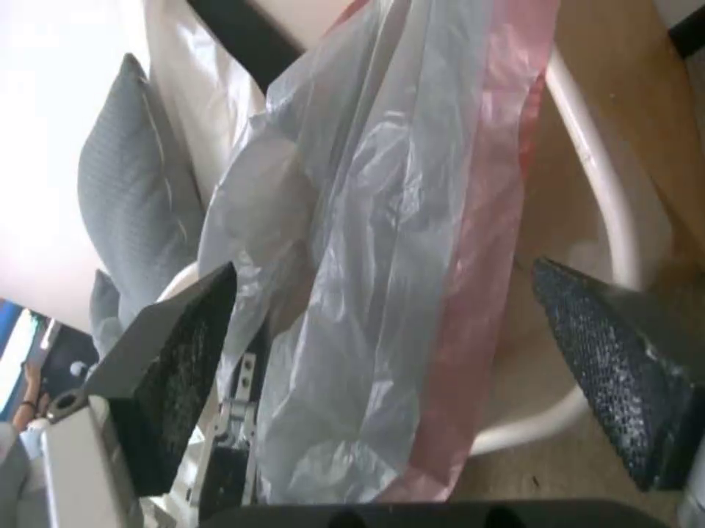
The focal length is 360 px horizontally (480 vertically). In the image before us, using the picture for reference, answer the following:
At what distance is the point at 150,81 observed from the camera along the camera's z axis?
0.667m

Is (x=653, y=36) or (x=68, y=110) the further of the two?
(x=68, y=110)

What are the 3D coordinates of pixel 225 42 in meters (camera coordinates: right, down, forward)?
(-0.266, -0.348, 0.740)

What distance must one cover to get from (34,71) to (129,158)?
26.38 inches

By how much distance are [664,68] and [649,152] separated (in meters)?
0.216

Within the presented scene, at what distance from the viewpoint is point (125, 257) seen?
0.655m

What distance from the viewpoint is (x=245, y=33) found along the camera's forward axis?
0.742m

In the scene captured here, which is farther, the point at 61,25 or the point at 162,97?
the point at 61,25

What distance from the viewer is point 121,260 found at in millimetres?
663

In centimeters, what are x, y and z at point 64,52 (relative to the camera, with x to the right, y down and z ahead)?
(-75.9, -41.7, 92.8)

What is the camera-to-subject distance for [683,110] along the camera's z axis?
0.532m

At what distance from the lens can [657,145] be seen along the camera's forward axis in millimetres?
426

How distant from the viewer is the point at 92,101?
103.1cm

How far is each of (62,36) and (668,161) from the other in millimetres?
1260

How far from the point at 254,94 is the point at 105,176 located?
297mm

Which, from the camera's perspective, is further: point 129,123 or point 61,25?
point 61,25

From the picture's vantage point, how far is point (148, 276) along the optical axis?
25.55 inches

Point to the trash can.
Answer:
(617, 242)
